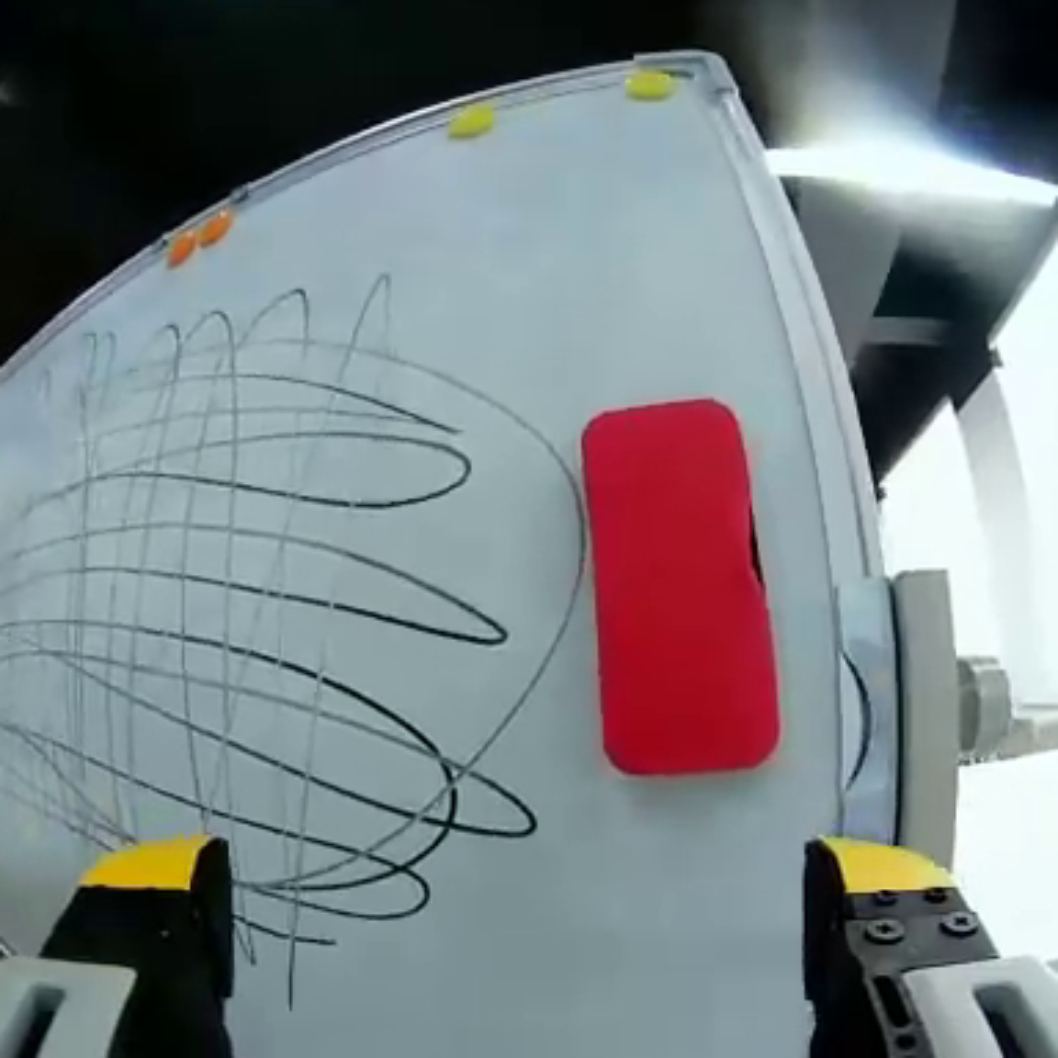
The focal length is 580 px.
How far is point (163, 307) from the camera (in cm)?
31.6
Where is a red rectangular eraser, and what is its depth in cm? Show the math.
Position in the image: (681, 590)
Edge pixels: (596, 594), (761, 581)
Size in pixels = sqrt((761 - 596)**2 + (594 - 581)**2) = 166 px
Actual size ~ 5.0 cm
Distance = focal length * actual size / size in pixels = 580 * 5.0 / 166 = 17.5 cm
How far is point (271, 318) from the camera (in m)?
0.266
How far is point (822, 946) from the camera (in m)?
0.077
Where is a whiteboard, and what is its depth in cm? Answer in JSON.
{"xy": [670, 968], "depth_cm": 16.0}
